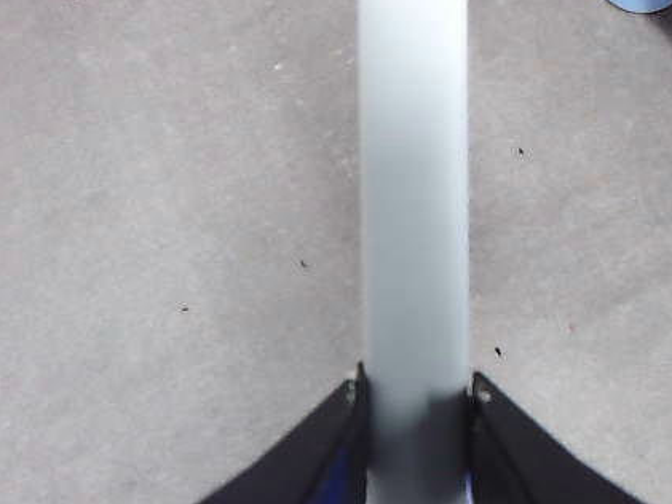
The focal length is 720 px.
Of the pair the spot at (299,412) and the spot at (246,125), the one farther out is the spot at (246,125).
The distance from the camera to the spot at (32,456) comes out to 0.425m.
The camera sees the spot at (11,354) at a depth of 0.448m.
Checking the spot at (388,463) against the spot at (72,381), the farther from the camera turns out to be the spot at (72,381).
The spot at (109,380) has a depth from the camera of 0.431m.
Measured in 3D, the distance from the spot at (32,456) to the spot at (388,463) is 0.361m.
